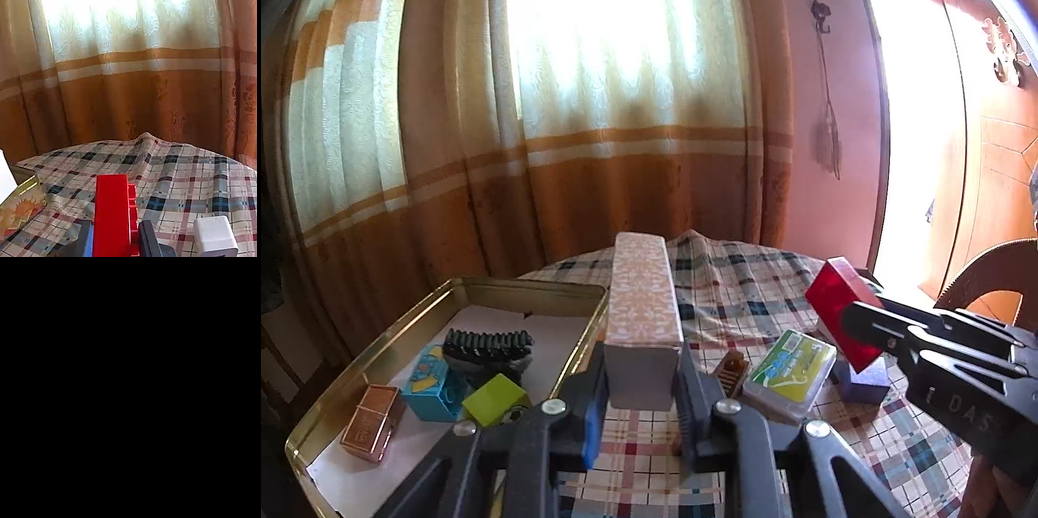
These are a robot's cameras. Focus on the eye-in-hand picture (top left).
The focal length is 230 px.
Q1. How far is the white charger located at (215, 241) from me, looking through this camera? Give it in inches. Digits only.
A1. 6.8

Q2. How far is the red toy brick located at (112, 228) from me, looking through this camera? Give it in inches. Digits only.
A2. 4.2

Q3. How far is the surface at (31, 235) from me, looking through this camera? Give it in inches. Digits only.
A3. 9.3

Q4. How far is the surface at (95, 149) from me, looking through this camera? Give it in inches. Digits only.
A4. 17.6

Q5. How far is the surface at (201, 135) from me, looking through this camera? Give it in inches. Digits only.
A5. 26.6

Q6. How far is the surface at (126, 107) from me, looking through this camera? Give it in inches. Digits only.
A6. 27.4

